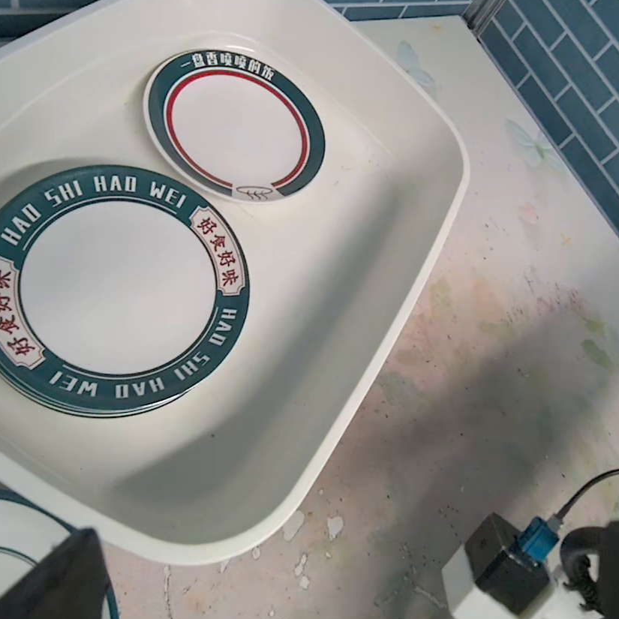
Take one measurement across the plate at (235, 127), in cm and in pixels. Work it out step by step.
Physical size ≈ 17.5 cm
Edges: (145, 97), (323, 153)
Size in pixels = √((323 − 145)² + (153 − 97)²) = 187 px
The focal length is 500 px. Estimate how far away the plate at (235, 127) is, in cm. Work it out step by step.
Depth = focal length × physical size / size in pixels = 500 × 17.5 / 187 = 46.8 cm
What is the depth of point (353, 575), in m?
0.38
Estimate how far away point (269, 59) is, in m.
0.56
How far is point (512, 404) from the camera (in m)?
0.52
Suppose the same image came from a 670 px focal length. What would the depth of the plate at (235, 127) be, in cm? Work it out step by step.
Depth = focal length × physical size / size in pixels = 670 × 17.5 / 187 = 62.7 cm
